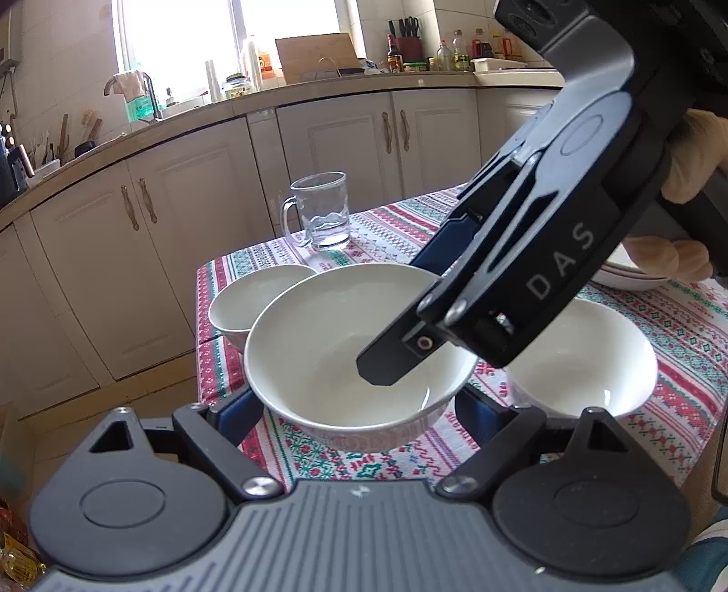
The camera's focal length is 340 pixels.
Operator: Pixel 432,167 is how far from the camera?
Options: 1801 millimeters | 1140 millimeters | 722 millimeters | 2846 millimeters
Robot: 1140 millimeters
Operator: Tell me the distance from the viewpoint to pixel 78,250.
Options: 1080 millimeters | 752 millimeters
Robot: 752 millimeters
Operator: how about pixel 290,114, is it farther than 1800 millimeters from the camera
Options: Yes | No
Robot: No
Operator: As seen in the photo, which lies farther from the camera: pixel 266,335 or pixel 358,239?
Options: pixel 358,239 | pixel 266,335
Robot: pixel 358,239
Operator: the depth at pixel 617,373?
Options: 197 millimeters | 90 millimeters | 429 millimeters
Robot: 197 millimeters
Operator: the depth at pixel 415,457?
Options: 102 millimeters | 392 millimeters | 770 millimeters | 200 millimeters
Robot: 200 millimeters
